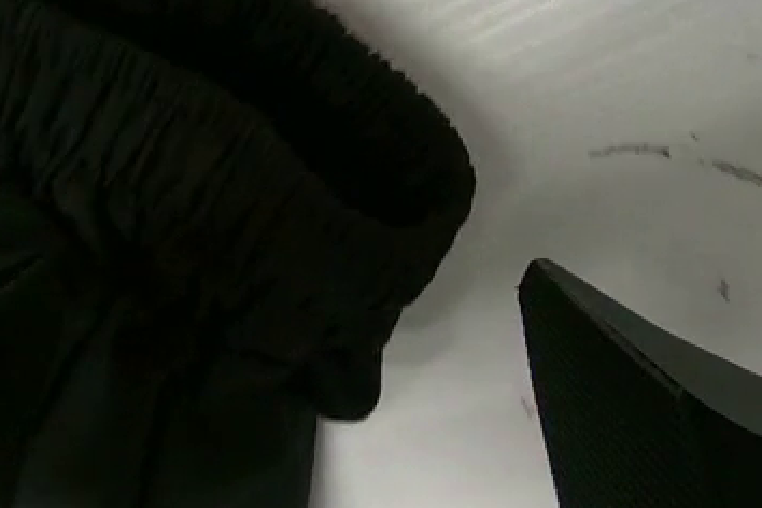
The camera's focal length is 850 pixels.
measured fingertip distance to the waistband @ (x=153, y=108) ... 3.9 cm
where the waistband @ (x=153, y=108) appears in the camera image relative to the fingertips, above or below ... above
